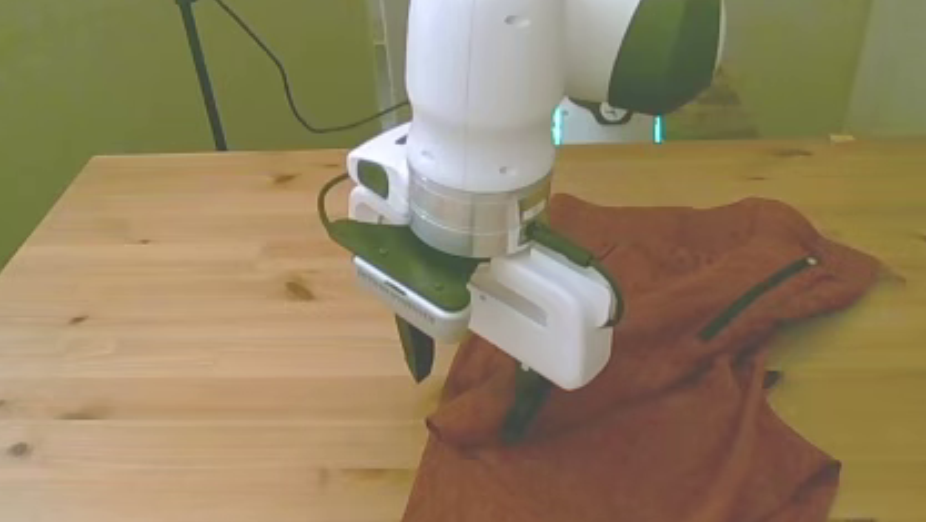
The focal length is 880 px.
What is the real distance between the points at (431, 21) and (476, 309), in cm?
19.7
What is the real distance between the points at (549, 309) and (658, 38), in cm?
16.5
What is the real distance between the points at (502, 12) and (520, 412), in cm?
28.7
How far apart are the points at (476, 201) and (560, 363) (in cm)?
11.3
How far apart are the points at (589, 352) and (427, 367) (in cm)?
18.6
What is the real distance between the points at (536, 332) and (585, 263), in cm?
6.0
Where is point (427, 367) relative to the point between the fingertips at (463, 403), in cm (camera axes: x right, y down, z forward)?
-2.7, -2.3, 1.9
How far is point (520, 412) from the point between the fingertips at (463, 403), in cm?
6.5
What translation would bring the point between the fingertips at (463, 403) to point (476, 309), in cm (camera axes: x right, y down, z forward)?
1.0, -7.9, -9.1
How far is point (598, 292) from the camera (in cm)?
49.0
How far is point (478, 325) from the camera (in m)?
0.556
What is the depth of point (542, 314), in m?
0.512
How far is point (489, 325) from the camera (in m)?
0.548
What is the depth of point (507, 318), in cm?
53.3
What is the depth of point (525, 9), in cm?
42.4
